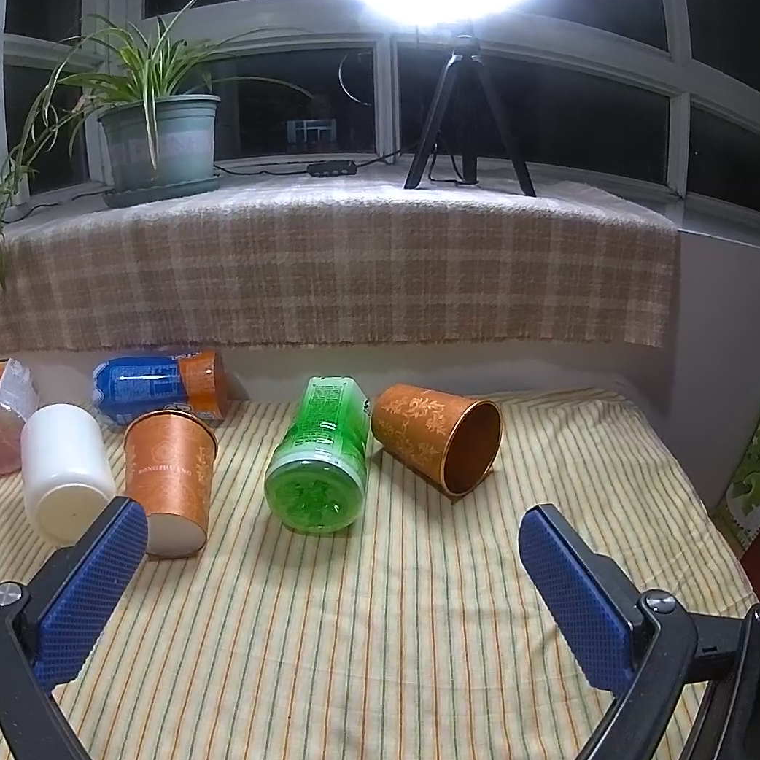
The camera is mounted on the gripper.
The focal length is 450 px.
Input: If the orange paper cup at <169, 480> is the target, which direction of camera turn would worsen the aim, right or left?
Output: Right.
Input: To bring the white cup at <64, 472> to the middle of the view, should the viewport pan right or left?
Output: Left.
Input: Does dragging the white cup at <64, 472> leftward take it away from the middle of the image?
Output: Yes.
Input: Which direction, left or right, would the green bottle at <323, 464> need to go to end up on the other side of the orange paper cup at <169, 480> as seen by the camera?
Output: Left.
